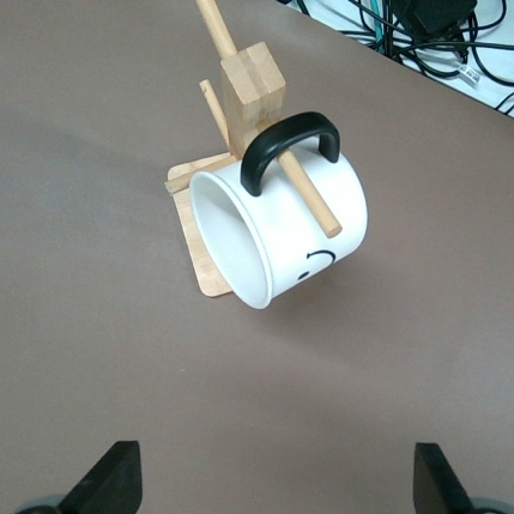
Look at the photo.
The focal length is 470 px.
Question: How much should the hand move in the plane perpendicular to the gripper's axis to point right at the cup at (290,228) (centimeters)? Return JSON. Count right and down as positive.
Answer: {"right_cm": 0.0, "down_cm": -9.0}

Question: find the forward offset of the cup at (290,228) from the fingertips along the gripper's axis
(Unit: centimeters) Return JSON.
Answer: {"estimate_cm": 11.7}

